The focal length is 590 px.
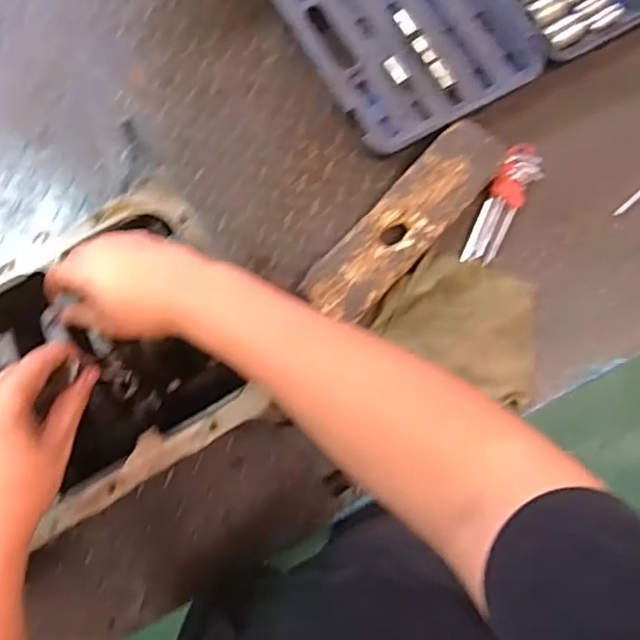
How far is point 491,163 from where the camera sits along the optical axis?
78.0cm

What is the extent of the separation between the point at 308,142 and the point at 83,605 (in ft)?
2.138

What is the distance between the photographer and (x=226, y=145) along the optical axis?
0.816 m

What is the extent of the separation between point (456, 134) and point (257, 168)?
271 millimetres

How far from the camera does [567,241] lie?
80.8 cm

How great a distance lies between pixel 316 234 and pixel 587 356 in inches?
15.27

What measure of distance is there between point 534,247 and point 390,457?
54.0cm

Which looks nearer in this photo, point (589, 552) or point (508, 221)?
point (589, 552)

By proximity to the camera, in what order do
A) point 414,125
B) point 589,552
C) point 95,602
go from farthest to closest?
point 414,125 → point 95,602 → point 589,552

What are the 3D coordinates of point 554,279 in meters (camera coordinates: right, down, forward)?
(0.304, -0.056, 0.796)

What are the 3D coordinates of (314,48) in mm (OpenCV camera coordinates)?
(-8, -380, 800)

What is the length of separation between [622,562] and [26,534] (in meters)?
0.331

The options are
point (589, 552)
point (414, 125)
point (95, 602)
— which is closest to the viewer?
point (589, 552)

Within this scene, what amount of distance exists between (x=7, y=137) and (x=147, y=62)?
0.751 feet

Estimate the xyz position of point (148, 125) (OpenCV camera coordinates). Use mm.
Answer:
(-245, -278, 815)

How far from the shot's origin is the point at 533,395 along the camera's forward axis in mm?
775

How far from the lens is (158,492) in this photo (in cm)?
74.9

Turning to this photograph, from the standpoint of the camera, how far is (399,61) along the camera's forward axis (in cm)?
80.6

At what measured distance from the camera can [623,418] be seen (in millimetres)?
1487

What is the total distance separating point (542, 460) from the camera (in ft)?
1.026

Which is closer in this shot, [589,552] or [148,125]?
[589,552]

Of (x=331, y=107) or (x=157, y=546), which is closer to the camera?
(x=157, y=546)

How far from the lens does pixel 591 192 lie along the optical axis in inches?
32.73
